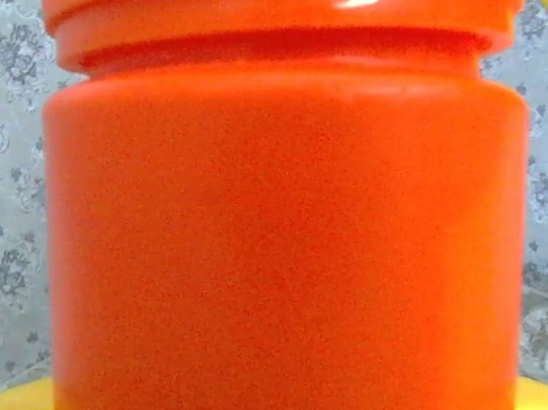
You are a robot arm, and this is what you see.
Question: What's the depth of the bottle at (286, 246) in this frame? Answer in cm. Answer in a sentence.
Answer: I'd say 4.5 cm.

Question: which one closer to camera, pixel (539, 375) or pixel (396, 239)? Answer in a sentence.
Answer: Pixel (396, 239) is closest.

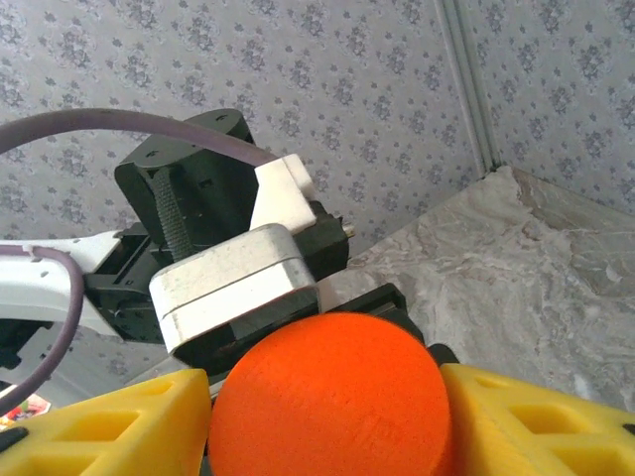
Question: What's the depth of pixel (112, 178) in this frame? Answer in cm. Answer in a sentence.
Answer: I'd say 66.3 cm.

Question: which one closer to camera, pixel (37, 27) or the single orange cap at (332, 397)? Answer in a sentence.
Answer: The single orange cap at (332, 397) is closest.

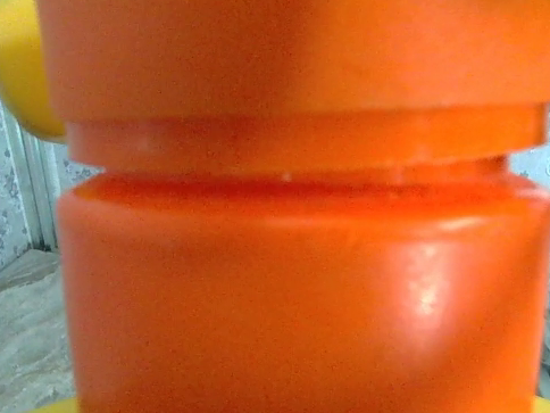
Question: What's the depth of the bottle at (306, 329) in this frame? Answer in cm. Answer in a sentence.
Answer: I'd say 4.4 cm.

Question: which one closer to camera, pixel (43, 153) or pixel (109, 30)? Answer in a sentence.
Answer: Pixel (109, 30) is closest.

